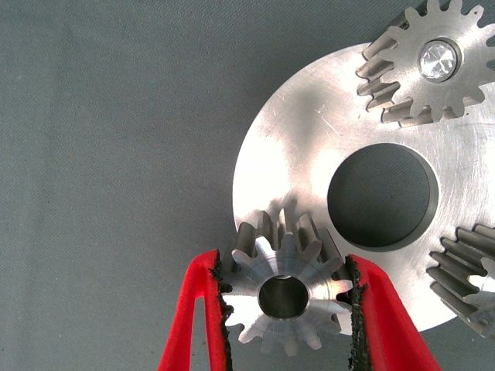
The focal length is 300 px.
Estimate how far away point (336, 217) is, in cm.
14.0
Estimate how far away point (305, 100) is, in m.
0.127
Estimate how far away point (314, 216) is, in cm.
13.4
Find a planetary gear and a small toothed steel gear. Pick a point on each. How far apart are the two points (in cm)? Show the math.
Planetary gear: pixel (462, 276), depth: about 11.9 cm
Small toothed steel gear: pixel (282, 274), depth: about 8.6 cm
Gap across the image: about 7.6 cm
Depth gap = 11.9 - 8.6 = 3.3 cm
Total distance = sqrt(gap across the image^2 + depth gap^2) = sqrt(7.6^2 + 3.3^2) = 8.3 cm
